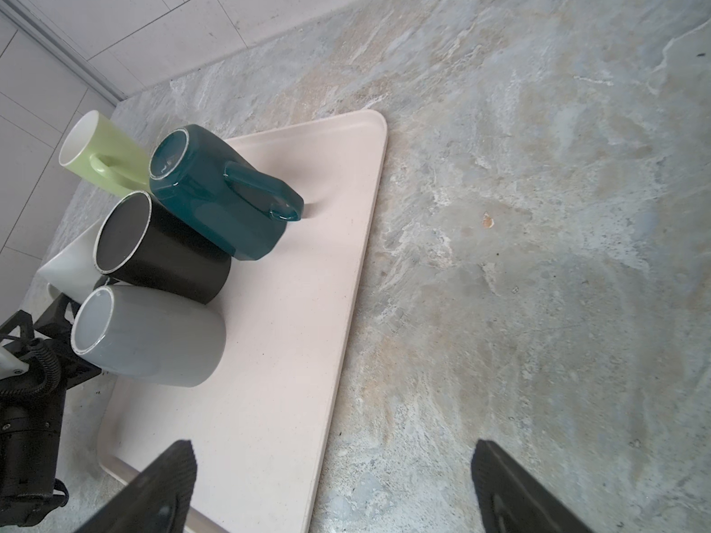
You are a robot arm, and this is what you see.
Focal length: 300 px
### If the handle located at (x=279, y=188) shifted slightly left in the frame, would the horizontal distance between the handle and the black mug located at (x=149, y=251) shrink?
yes

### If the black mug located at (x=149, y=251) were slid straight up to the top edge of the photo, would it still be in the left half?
yes

